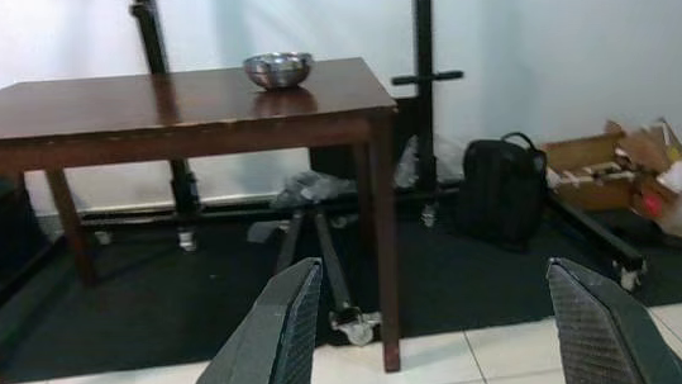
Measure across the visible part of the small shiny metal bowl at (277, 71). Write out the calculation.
Physical size ~ 13.1 cm
Edge pixels: (247, 73), (310, 69)
Size in the image = sqrt((310 - 247)**2 + (73 - 69)**2) = 63 px
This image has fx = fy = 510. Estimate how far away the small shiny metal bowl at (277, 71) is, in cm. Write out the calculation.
Depth = focal length * physical size / size in the image = 510 * 13.1 / 63 = 106.0 cm
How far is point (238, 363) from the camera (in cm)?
7.7
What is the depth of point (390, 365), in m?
1.138
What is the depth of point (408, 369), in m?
1.150
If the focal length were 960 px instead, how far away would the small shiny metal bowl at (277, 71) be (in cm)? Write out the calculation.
Depth = focal length * physical size / size in the image = 960 * 13.1 / 63 = 199.6 cm
